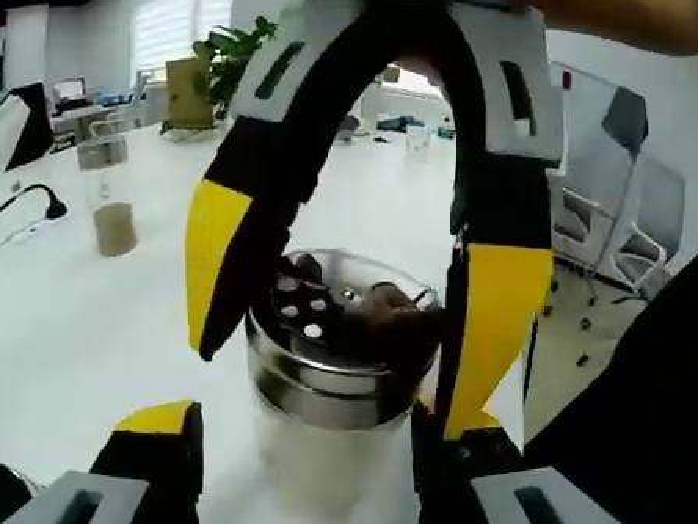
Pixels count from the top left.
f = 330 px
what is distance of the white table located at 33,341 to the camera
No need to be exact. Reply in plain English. About 7 in.
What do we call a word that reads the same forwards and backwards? A word that reads the same both ways is called a palindrome.
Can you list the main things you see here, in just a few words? gripper jaws, jar, table, plant, chairs
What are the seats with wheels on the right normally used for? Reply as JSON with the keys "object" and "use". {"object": "office chair", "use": "sitting on while working at a desk"}
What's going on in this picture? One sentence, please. Black, grey and yellow gripper jaws surround a container with a shiny metal band on a white surface in a bright office-like room.
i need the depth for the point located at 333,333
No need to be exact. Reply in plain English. That's 3 in.
